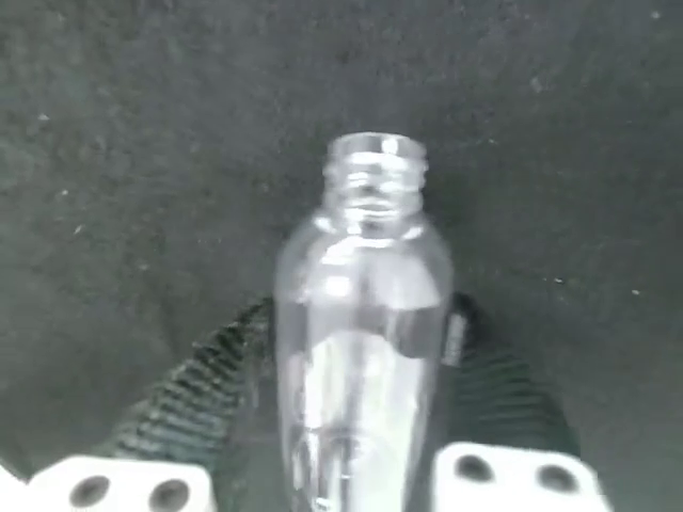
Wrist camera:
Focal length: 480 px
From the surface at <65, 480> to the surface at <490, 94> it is 11 centimetres.
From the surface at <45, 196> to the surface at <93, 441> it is 11 centimetres.
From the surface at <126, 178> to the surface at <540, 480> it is 12 centimetres.
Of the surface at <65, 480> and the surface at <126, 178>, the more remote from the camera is the surface at <126, 178>.
